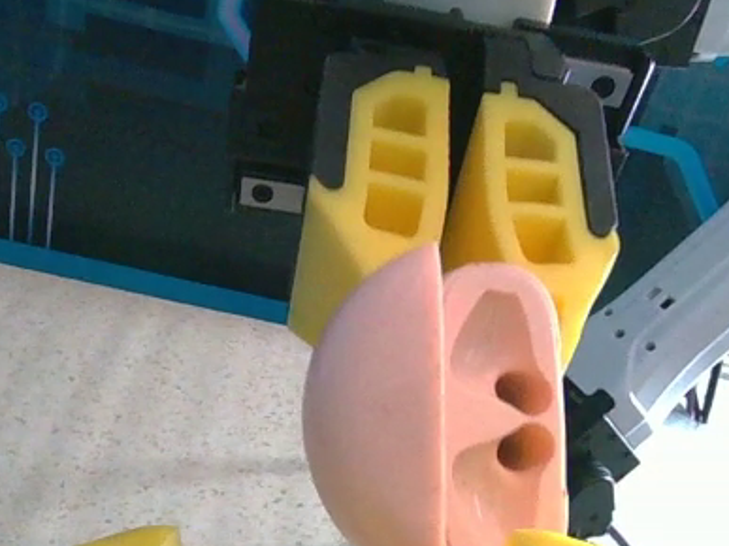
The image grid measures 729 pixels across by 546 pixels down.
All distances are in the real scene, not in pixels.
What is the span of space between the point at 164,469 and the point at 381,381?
1.421 ft

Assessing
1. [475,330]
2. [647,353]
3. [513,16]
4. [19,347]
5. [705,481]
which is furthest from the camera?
[705,481]

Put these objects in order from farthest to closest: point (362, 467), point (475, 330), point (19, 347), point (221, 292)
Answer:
point (221, 292) > point (19, 347) > point (475, 330) > point (362, 467)

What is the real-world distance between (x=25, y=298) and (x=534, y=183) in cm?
57.3

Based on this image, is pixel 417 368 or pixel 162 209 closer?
pixel 417 368

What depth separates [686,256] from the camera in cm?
41.4

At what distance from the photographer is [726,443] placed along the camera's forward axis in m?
0.709

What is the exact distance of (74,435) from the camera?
487 mm

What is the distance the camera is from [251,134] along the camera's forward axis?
0.600 feet

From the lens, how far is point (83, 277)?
0.688 m

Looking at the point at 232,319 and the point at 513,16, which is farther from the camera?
the point at 232,319

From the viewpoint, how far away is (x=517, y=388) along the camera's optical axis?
0.377 ft

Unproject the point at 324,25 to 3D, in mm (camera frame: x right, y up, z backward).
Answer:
(-9, 55, -164)

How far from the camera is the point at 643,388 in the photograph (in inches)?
15.44

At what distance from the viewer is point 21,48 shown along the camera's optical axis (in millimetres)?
637

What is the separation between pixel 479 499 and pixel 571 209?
5.9 centimetres

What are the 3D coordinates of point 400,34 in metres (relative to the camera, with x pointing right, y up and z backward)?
(0.008, 0.053, -0.164)

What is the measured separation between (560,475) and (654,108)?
25.14 inches

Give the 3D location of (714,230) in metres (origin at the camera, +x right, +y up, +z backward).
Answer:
(0.193, 0.023, -0.414)

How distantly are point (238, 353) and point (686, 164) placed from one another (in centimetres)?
44.1

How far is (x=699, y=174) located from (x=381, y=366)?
0.682 metres

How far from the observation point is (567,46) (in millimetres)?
183

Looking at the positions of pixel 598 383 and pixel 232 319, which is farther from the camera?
pixel 232 319
